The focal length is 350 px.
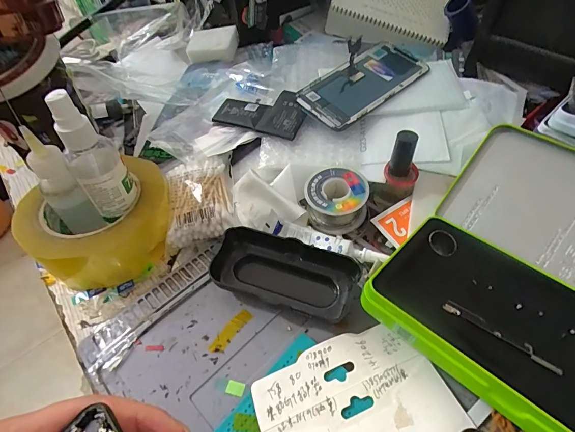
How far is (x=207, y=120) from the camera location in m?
0.38

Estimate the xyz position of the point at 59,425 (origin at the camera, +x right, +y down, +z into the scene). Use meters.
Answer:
(-0.104, 0.095, 0.160)

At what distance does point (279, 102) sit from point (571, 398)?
1.050ft

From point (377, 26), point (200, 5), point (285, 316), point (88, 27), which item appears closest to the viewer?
point (285, 316)

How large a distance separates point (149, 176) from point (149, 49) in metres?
0.26

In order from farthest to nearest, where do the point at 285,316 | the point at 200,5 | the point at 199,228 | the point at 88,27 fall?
the point at 88,27 > the point at 200,5 > the point at 199,228 > the point at 285,316

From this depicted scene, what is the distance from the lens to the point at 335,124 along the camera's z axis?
13.08 inches

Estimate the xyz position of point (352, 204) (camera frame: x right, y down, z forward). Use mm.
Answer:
(54, -9, 287)

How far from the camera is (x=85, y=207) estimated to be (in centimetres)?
29.4

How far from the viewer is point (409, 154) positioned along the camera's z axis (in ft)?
0.94

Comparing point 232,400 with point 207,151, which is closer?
point 232,400

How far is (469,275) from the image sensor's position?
0.809ft

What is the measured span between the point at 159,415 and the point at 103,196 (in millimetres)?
171

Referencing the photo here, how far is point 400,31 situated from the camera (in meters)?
0.41

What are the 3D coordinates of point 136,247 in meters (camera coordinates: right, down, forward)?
(-0.123, 0.025, 0.284)

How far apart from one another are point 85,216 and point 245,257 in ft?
0.47

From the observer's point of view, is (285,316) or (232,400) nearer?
(232,400)

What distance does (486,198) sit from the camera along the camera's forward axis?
285mm

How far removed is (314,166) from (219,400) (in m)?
0.20

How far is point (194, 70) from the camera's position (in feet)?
1.43

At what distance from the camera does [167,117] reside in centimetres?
39.3

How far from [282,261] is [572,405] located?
0.20 metres

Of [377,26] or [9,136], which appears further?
[377,26]
